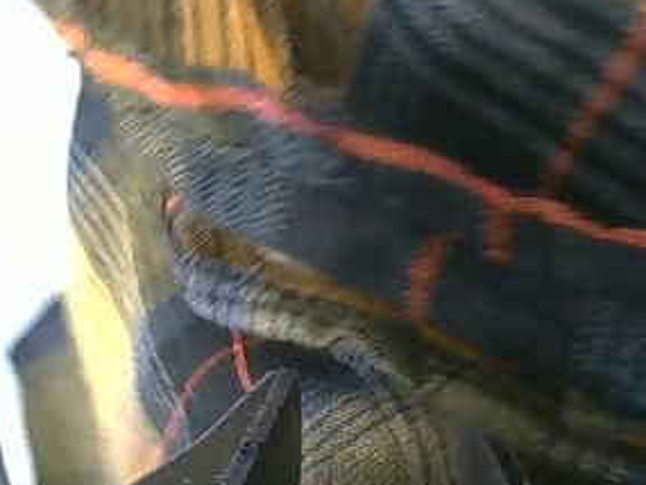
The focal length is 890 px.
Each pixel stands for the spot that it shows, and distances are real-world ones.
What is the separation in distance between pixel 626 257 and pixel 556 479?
3.1 centimetres

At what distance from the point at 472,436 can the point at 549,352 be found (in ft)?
0.052

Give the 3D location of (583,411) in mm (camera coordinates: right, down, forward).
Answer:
(34, 22, 114)

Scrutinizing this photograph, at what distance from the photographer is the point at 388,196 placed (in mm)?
139

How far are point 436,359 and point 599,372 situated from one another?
1.04 inches

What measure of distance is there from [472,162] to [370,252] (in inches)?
0.84

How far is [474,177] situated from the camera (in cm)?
13.2

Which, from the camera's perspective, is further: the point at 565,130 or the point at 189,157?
the point at 189,157

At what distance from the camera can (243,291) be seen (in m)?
0.155

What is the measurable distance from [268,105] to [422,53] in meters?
0.034

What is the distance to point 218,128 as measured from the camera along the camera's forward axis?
0.163 meters

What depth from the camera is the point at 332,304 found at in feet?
0.466

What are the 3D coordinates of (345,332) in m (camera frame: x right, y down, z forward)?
(0.003, 0.014, 0.139)

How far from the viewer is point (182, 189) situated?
0.552ft

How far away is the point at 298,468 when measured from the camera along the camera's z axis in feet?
0.463

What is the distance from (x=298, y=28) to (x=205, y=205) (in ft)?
0.124

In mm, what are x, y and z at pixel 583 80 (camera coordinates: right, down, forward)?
(35, -22, 119)

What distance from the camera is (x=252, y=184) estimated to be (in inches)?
6.19

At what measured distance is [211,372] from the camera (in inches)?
6.74
